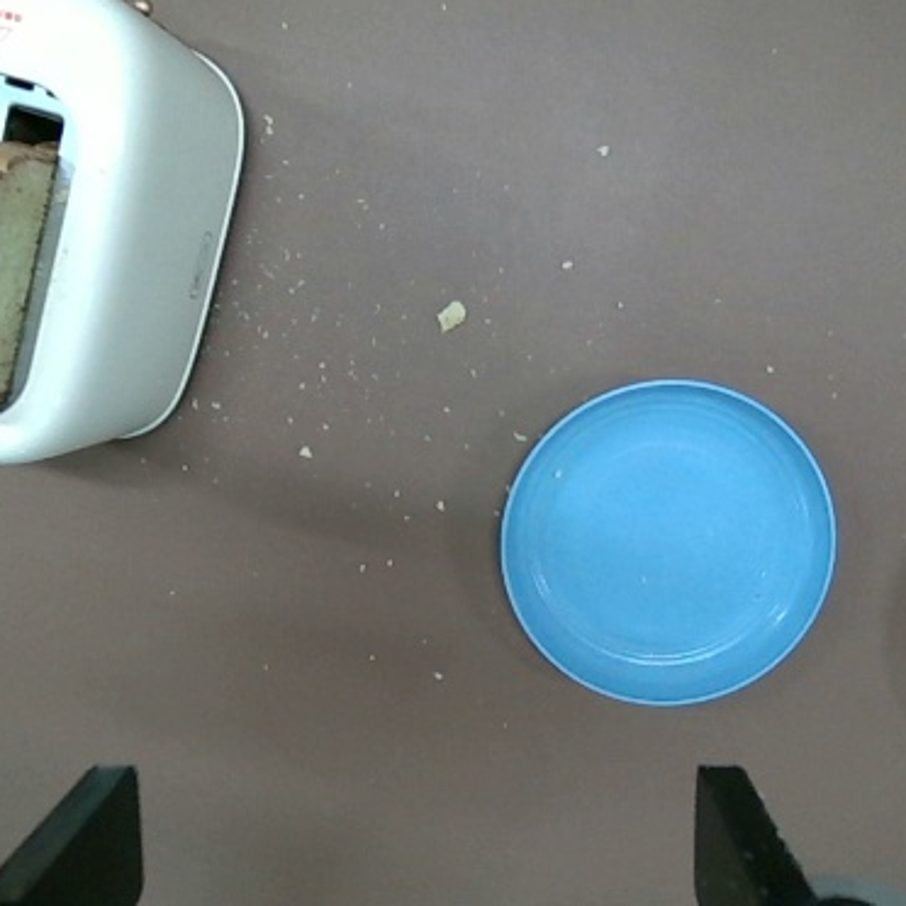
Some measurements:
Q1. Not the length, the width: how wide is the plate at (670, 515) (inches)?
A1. 7.8 in

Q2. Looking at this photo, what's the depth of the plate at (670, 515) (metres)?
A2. 0.575 m

